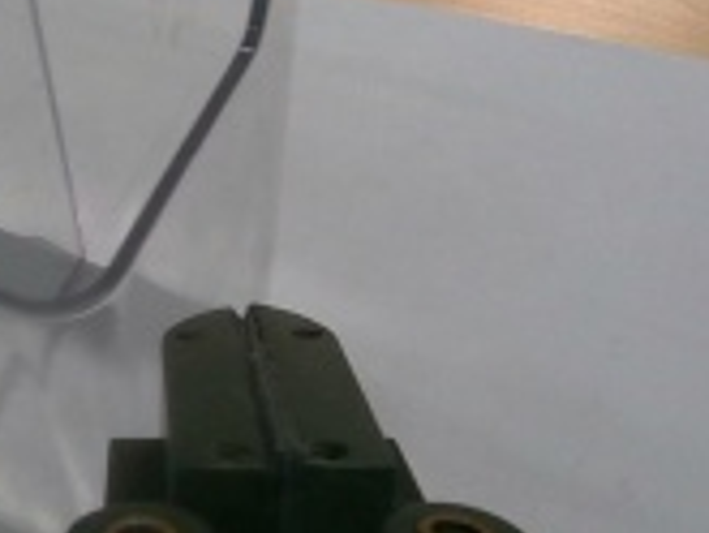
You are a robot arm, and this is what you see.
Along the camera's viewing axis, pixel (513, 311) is 196 millimetres out.
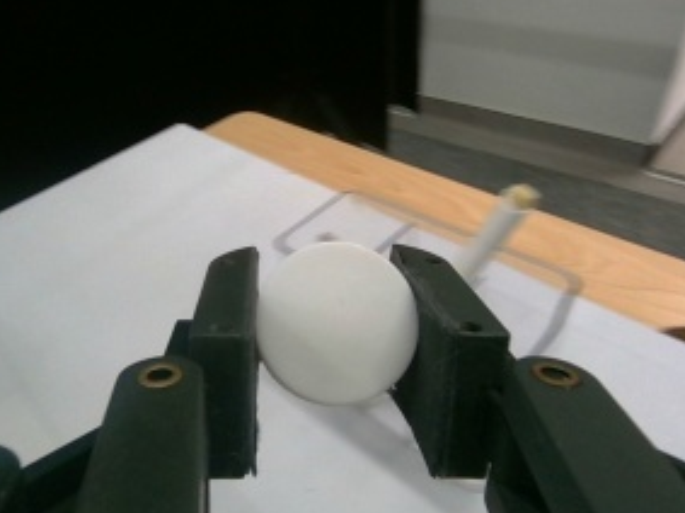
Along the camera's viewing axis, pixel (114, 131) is 1080 millimetres out.
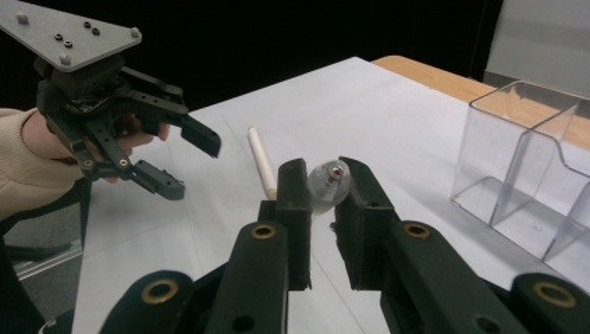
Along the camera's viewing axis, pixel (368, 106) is 449 millimetres out.
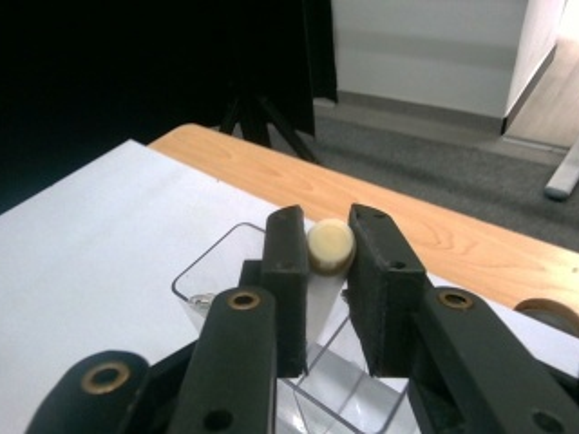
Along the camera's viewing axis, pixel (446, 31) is 1443 millimetres out.
